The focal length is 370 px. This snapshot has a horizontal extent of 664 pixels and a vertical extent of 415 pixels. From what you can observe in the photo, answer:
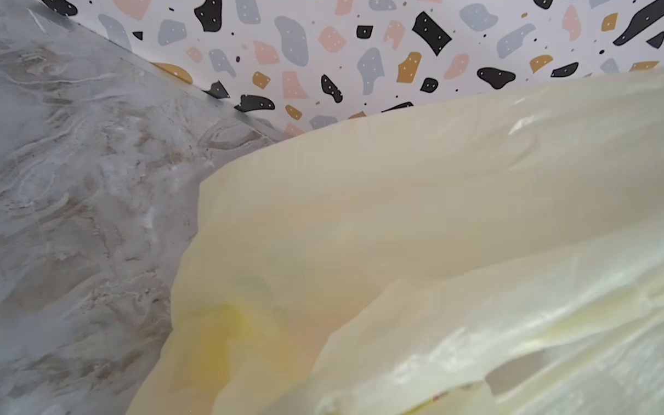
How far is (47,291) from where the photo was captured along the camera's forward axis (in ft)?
0.831

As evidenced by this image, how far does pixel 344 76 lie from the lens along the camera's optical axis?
1.608ft

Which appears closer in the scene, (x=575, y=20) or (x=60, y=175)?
(x=60, y=175)

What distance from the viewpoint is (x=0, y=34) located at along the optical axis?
34.7 cm

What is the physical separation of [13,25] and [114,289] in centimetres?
28.7

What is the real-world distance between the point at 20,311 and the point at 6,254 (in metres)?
0.042

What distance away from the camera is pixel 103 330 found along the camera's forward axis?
0.854 feet

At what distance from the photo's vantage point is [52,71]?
35.8 cm

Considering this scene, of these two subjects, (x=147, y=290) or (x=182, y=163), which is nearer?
(x=147, y=290)

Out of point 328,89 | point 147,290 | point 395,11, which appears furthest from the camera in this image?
point 328,89

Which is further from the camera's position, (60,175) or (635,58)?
(635,58)

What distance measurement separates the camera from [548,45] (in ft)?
1.535

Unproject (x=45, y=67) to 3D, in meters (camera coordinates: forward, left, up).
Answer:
(0.355, 0.284, 0.129)

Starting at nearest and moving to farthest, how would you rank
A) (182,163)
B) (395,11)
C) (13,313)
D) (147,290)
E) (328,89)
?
(13,313)
(147,290)
(182,163)
(395,11)
(328,89)

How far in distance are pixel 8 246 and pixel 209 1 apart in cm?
31.1

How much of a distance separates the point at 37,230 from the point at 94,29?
280 millimetres

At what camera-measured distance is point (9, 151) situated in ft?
0.956

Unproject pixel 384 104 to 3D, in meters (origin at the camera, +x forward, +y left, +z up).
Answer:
(0.520, -0.072, 0.132)

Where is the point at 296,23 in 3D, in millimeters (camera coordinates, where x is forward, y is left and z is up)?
(441, 44, 203)

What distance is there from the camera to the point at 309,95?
0.507 m

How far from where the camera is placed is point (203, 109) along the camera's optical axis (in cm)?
45.0

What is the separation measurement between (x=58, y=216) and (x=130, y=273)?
2.75 inches

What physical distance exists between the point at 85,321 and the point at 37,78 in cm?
23.5
